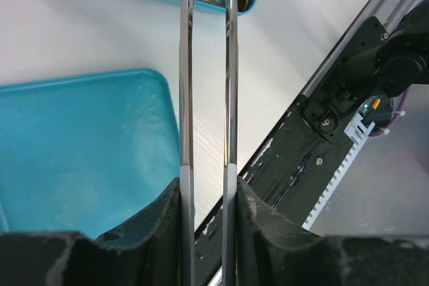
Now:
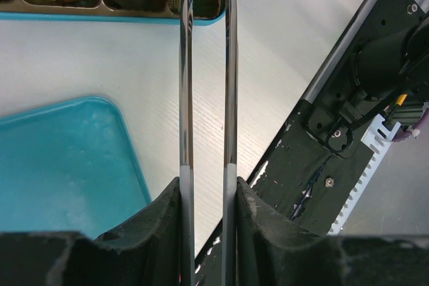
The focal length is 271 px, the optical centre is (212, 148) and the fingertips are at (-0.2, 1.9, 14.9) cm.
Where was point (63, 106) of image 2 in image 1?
[125, 73]
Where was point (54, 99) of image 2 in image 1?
[119, 66]
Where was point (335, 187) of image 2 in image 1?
[323, 166]
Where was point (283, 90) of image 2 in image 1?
[286, 84]
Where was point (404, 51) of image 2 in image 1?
[377, 58]
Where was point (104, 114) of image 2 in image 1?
[154, 84]
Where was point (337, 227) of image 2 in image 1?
[323, 200]
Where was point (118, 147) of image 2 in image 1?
[162, 111]
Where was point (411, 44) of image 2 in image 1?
[381, 52]
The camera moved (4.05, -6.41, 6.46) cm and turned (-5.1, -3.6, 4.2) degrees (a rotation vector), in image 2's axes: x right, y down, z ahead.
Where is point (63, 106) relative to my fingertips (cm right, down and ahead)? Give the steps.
Match in image 1: (125, 73)
Lens distortion: small
Without the rotation = (125, 73) rotated by (5.1, 3.6, -4.2) degrees = (135, 54)
Disparity in x = 135 - 63 = 72 px
Pixels from centre = 135 - 212 = -77 px
Depth = (focal length * move right - pixels from centre * move ahead) / disparity = (271 * 4.05 - (-77) * 6.46) / 72 = (1097.55 - (-497.42)) / 72 = 1594.97 / 72 = 22.2 cm
Right of the camera = (x - centre x) * depth / focal length = (63 - 212) * 22.2 / 271 = -12.2 cm
Down from the camera = (y - centre y) * depth / focal length = (106 - 148) * 22.2 / 271 = -3.4 cm
From the fingertips = (right, down, depth) - fingertips = (-12.2, -3.4, 22.2) - (-0.2, 1.9, 14.9) = (-12.0, -5.3, 7.3) cm
Between the fingers? no
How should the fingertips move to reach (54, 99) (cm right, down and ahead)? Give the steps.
Match in image 1: (119, 66)
Lens distortion: small
Without the rotation = (119, 66) rotated by (5.1, 3.6, -4.2) degrees = (129, 47)
Disparity in x = 129 - 54 = 75 px
Pixels from centre = 129 - 212 = -83 px
Depth = (focal length * move right - pixels from centre * move ahead) / disparity = (271 * 4.05 - (-83) * 6.46) / 75 = (1097.55 - (-536.18)) / 75 = 1633.73 / 75 = 21.8 cm
Right of the camera = (x - centre x) * depth / focal length = (54 - 212) * 21.8 / 271 = -12.7 cm
Down from the camera = (y - centre y) * depth / focal length = (99 - 148) * 21.8 / 271 = -3.9 cm
From the fingertips = (right, down, depth) - fingertips = (-12.7, -3.9, 21.8) - (-0.2, 1.9, 14.9) = (-12.5, -5.8, 6.9) cm
Between the fingers? no
